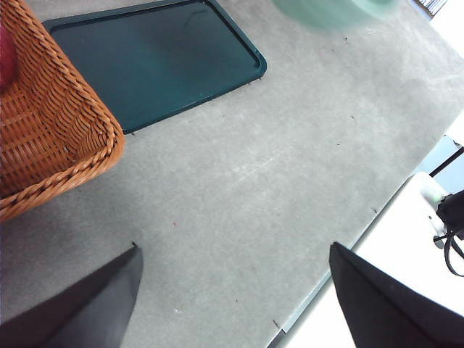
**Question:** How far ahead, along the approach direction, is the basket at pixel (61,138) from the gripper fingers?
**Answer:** 20.0 cm.

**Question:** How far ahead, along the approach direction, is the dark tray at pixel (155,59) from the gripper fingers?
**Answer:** 33.4 cm.

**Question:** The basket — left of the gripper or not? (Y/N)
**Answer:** Y.

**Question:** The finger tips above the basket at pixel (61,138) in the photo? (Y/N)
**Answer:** N.

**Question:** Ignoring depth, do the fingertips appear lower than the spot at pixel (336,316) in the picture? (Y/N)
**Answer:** N.

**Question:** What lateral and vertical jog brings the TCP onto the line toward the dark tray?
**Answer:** Left by 10.4 cm, then up by 6.1 cm.

